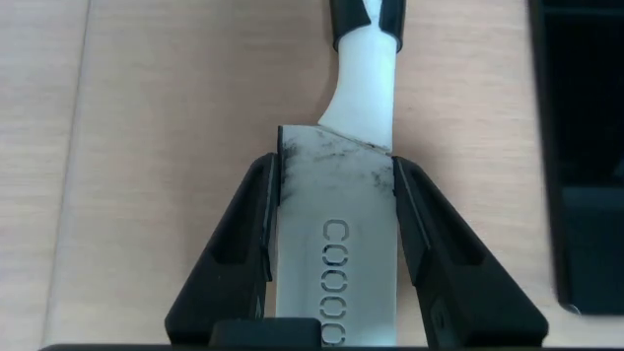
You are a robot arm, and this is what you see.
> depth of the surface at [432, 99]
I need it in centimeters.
It's about 15.6 centimeters away.
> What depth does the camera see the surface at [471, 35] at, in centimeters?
16.1 centimeters, roughly.
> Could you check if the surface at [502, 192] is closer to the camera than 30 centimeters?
yes
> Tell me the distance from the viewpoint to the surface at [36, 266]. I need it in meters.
Depth: 0.135 meters.
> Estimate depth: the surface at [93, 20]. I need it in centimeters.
It's 16.0 centimeters away.
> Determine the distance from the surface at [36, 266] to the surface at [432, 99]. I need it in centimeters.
Around 19.1 centimeters.
